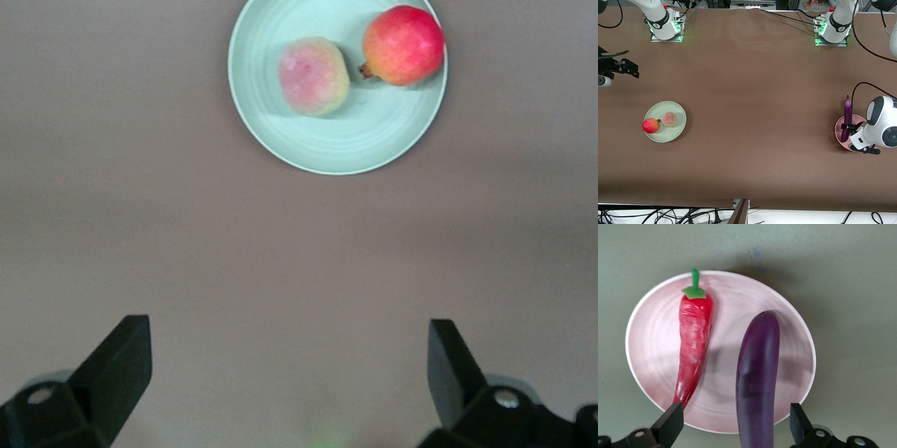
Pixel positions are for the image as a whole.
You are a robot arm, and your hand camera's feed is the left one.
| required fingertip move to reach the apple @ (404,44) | right: 8.8 cm / up: 13.0 cm / forward: 29.4 cm |
